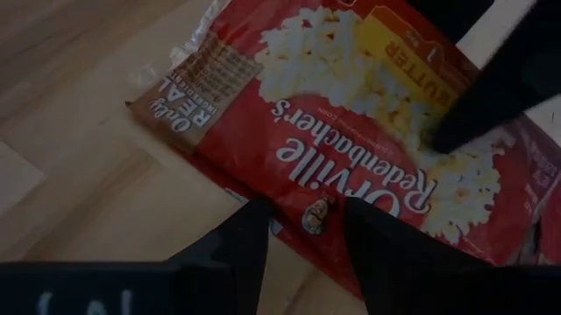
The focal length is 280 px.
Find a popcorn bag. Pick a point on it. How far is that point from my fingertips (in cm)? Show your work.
Where the fingertips would meet: at (308, 209), depth ≈ 11.0 cm
Popcorn bag: at (304, 101), depth ≈ 10.7 cm
Ahead = object depth − fingertip depth = 10.7 − 11.0 = -0.3 cm
Right of the fingertips ≈ -0.2 cm
Down from the fingertips ≈ -4.1 cm
Total distance = √(ahead² + right² + down²) = √((-0.3)² + (-0.2)² + (-4.1)²) = 4.1 cm
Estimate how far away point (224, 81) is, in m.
0.105
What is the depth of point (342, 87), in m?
0.110
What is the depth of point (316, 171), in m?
0.105
